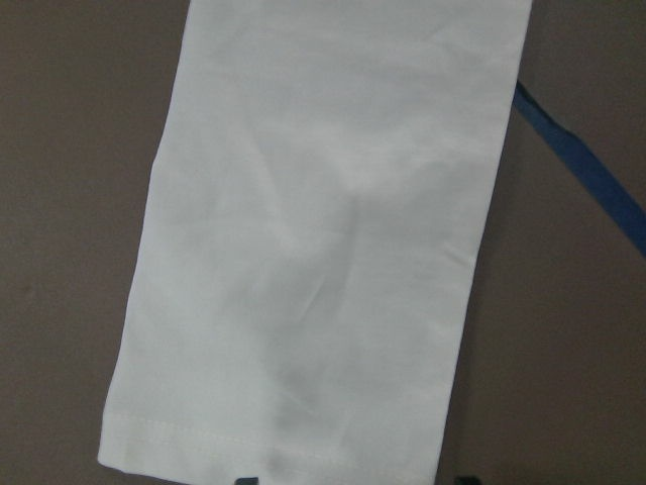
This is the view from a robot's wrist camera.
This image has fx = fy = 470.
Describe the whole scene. A large piece of white fabric with a stitched hem at its lower end lies on a plain brown surface. A narrow blue strip extends from behind its right edge towards the edge of the photo. Two small dark tips, probably the gripper's, show at the bottom.
Camera distance of pixel (50, 95)? Give it in metres. Format: JSON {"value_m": 0.194}
Find the depth of the spot located at (275, 466). Give it in metres. Format: JSON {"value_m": 0.164}
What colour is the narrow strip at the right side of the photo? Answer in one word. Blue
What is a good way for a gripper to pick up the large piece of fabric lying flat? Pinch it gently by an edge
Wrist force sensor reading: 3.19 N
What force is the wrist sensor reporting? 3.19 N
